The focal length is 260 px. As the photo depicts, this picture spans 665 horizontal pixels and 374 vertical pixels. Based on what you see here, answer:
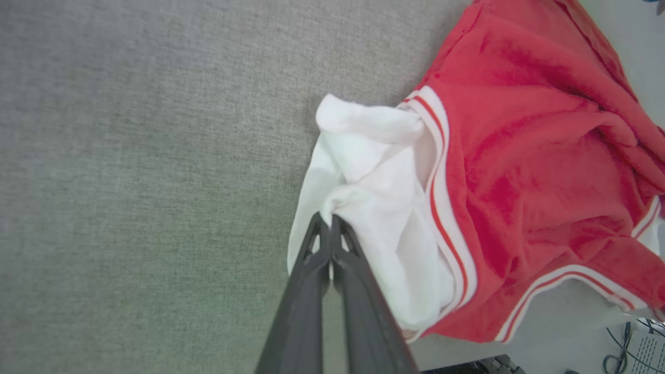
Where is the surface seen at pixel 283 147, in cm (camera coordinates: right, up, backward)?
(-2.3, 1.5, -12.1)

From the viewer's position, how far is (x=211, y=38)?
0.11 meters

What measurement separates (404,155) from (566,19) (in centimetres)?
17.6

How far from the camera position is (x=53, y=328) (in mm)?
99

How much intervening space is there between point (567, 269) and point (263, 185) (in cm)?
23.9

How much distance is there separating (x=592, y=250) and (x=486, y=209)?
133mm

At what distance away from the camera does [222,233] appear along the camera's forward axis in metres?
0.12

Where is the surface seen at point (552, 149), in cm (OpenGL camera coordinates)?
(15.2, 2.1, -17.3)

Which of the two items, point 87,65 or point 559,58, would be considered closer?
point 87,65

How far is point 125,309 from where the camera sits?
107mm

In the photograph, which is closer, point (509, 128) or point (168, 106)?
point (168, 106)

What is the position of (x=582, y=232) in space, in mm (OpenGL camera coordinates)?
(200, -43, -198)

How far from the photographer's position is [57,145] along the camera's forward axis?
0.10m

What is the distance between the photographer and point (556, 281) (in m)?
0.19

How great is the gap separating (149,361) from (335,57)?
0.544ft

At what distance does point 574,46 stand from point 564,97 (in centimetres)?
4.8

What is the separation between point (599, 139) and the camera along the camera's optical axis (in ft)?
0.65

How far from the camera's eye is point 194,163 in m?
0.11

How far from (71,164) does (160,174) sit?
3.3cm

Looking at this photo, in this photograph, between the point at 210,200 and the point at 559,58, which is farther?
the point at 559,58

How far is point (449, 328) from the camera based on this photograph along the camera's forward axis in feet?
0.54
